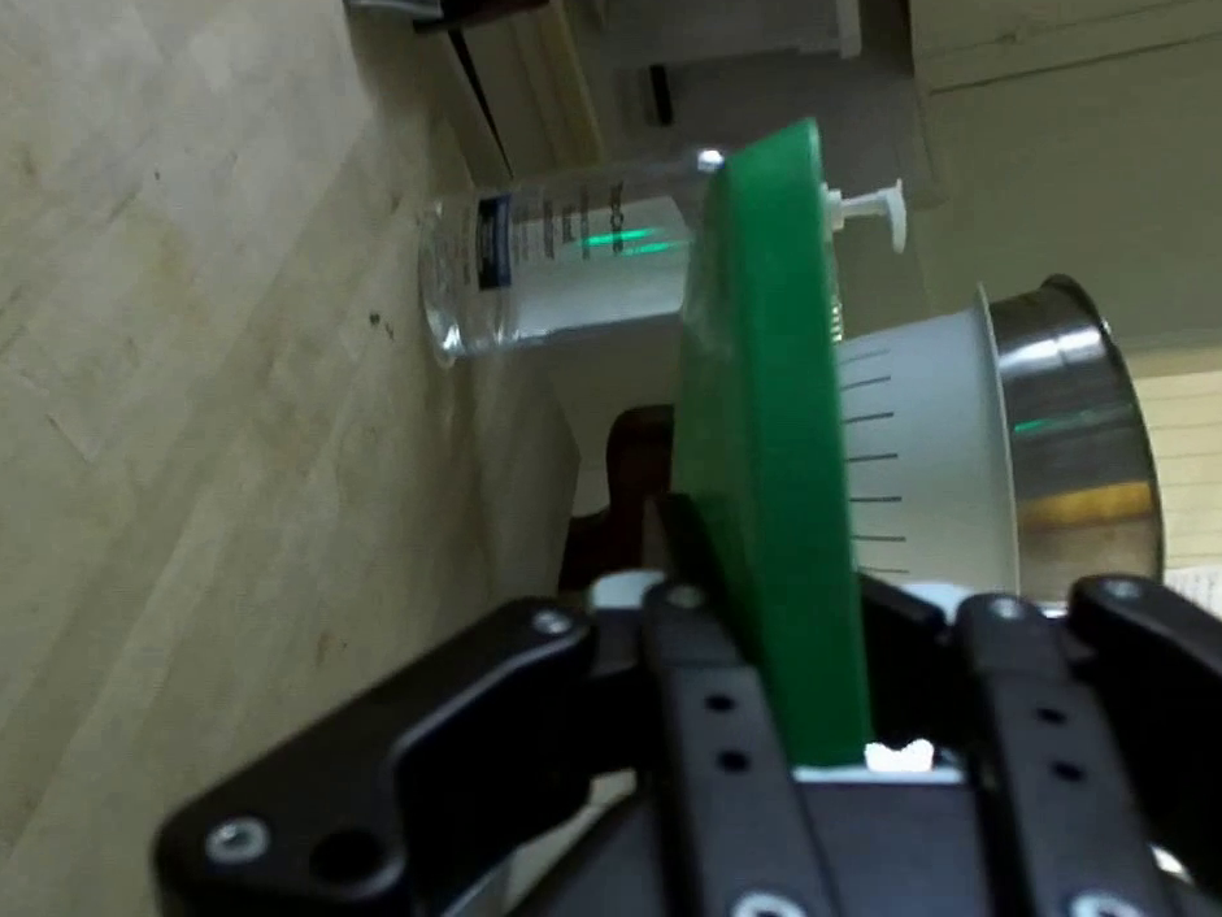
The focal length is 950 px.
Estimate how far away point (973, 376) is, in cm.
62.0
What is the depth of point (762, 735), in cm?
9.2
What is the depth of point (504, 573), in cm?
62.8
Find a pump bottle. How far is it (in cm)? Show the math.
Position in the image: (569, 260)
Edge pixels: (562, 173), (593, 331)
Size in the image = sqrt((593 - 562)^2 + (331 - 173)^2) = 161 px
Physical size: about 9.1 cm
Distance = focal length * physical size / size in the image = 950 * 9.1 / 161 = 53.7 cm
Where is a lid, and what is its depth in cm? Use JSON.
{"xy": [790, 373], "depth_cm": 11.3}
